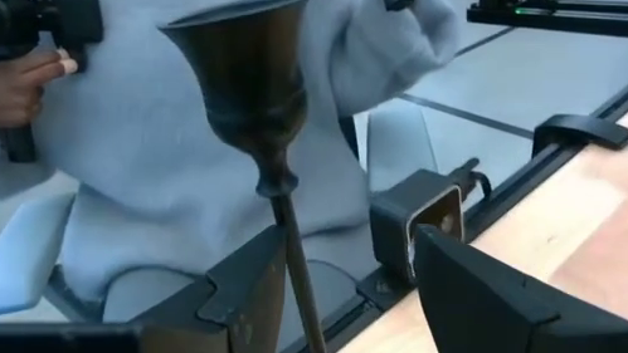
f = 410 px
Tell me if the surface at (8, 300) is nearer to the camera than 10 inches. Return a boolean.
false

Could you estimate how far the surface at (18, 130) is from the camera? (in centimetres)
I'd say 36.8 centimetres.

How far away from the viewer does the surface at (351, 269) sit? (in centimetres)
Roughly 26.9 centimetres.

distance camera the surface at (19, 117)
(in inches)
I'd say 13.9 inches.

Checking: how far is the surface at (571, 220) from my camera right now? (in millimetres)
It's roughly 248 millimetres from the lens.

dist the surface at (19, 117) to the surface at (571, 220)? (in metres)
0.437 metres or so.

